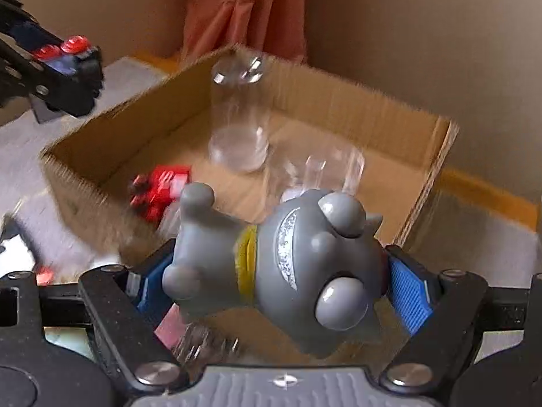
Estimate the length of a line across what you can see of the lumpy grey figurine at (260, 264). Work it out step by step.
True size ≈ 6.0 cm
Edge pixels: (173, 253), (386, 282)
Apparent size = √((386 - 173)² + (282 - 253)²) = 215 px
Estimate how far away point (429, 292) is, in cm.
9.4
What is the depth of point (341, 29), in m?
0.985
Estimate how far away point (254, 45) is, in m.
0.797
